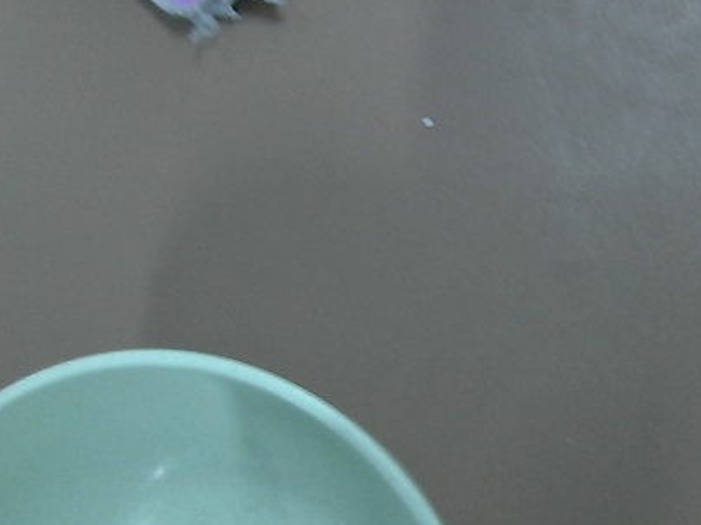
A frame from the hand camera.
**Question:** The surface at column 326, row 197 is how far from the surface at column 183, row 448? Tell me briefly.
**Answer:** About 14.0 centimeters apart.

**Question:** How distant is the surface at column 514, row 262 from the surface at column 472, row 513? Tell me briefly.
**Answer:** Somewhere around 9.5 centimeters.

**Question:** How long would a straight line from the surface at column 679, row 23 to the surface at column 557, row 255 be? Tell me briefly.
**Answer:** That's roughly 10.4 centimeters.

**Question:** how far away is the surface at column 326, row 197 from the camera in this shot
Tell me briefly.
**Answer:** I'd say 32.6 centimeters.

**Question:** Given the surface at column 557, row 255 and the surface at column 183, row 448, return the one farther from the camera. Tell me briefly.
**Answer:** The surface at column 557, row 255 lies farther out.

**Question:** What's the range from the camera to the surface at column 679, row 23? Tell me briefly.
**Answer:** Looks like 30.2 centimeters.

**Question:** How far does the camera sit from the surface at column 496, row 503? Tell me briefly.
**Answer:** Somewhere near 28.9 centimeters.

